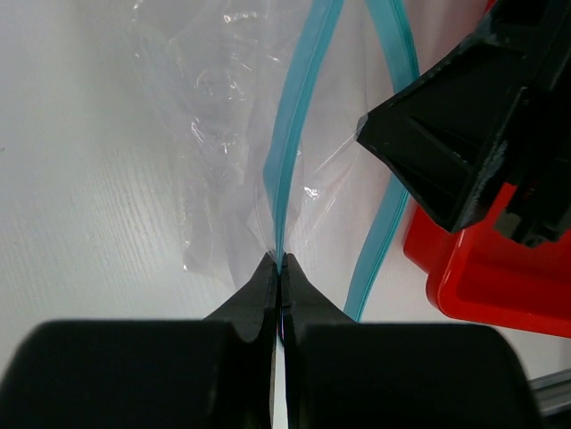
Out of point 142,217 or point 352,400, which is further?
point 142,217

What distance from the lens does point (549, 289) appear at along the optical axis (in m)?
0.297

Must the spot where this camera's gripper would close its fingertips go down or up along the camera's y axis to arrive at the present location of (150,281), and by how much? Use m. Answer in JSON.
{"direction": "down", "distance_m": 0.028}

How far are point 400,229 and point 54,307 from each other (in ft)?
0.876

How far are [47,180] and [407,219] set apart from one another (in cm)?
26.2

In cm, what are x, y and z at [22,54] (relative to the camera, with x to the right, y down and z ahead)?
(-16.0, -9.9, 20.8)

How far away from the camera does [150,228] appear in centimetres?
24.6

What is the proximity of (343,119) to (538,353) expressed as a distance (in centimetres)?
31.2

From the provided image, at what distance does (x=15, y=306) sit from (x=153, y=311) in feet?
0.302

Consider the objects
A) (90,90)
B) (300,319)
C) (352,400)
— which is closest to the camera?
(352,400)

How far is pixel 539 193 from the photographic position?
10.3 cm

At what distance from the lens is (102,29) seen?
21.3 centimetres

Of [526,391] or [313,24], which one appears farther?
[313,24]

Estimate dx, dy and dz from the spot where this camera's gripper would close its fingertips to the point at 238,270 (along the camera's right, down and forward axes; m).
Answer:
(-0.035, 0.020, 0.114)

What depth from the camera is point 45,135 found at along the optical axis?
0.220 metres

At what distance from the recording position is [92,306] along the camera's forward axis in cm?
25.1

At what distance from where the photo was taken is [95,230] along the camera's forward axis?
0.786 ft

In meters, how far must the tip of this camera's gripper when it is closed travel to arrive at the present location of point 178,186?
0.126

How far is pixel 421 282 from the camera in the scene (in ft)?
0.985

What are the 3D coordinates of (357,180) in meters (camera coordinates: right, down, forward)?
(0.054, -0.029, 0.267)

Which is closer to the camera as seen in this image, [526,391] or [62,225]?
[526,391]

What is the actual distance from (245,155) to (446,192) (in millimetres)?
147

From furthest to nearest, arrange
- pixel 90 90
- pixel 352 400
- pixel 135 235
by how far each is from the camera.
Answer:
pixel 135 235, pixel 90 90, pixel 352 400

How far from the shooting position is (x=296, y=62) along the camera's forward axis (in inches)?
9.34

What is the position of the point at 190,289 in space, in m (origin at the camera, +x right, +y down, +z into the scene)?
(-0.073, 0.054, 0.262)

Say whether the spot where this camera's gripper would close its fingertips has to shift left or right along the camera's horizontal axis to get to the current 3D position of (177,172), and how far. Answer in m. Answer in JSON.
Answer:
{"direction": "left", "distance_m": 0.074}

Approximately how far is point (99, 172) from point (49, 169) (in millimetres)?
31
